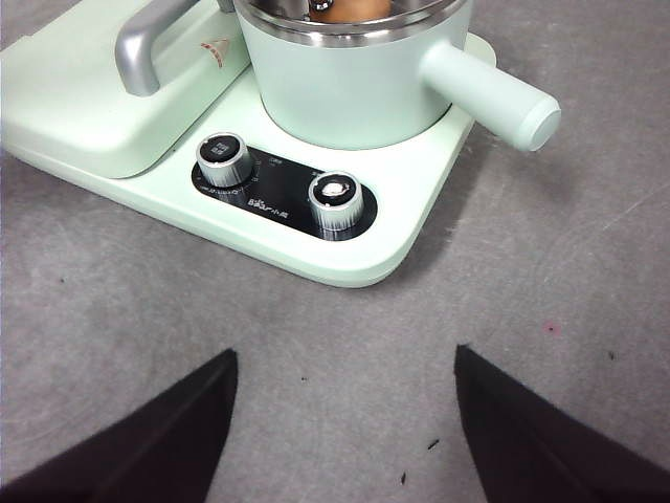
1. Is the pot at (363, 84) within a radius of 9 centimeters around the gripper fingertips? Format: JSON
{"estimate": false}
2. How far forward is the lid at (298, 21), measured from the fingertips along where the gripper points (cm)? Format: JSON
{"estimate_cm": 18.8}
3. sideways + vertical offset from gripper axis to the lid at (298, 21)
Give it in cm. Format: JSON Use signs: + is right and up.
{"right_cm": -2.5, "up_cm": 9.5}
